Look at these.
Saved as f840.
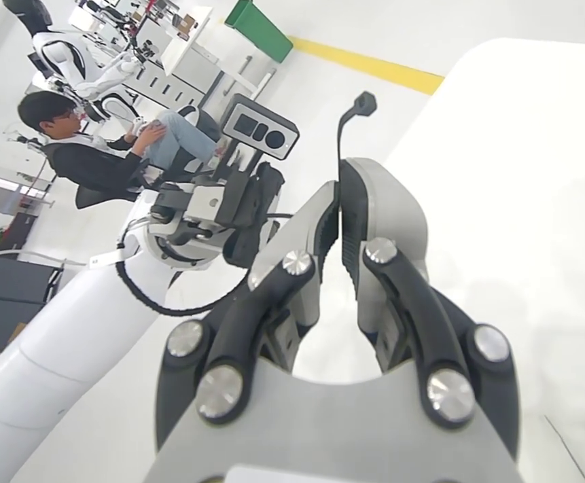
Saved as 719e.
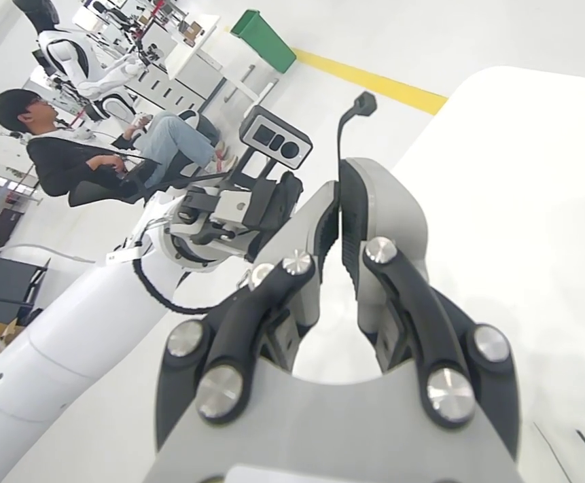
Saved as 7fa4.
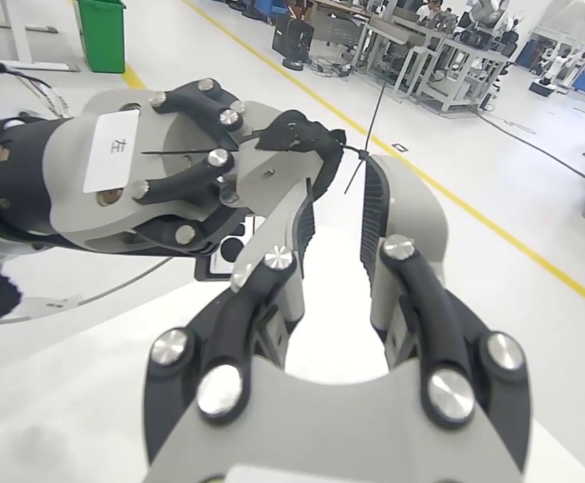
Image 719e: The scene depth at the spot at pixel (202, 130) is 266 centimetres.
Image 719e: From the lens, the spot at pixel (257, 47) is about 218 centimetres away.
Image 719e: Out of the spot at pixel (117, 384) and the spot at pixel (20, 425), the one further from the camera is the spot at pixel (117, 384).
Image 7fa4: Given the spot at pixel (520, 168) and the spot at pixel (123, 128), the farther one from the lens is the spot at pixel (520, 168).
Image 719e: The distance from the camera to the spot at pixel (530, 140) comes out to 31 centimetres.
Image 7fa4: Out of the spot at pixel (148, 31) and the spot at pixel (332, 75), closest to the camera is the spot at pixel (148, 31).
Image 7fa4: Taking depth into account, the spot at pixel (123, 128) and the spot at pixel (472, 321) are 15 centimetres apart.
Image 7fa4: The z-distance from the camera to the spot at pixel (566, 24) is 373 centimetres.
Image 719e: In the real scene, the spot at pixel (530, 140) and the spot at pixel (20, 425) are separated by 59 centimetres, point to point.
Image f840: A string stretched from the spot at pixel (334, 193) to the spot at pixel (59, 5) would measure 761 centimetres.
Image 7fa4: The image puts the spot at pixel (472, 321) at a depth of 7 centimetres.
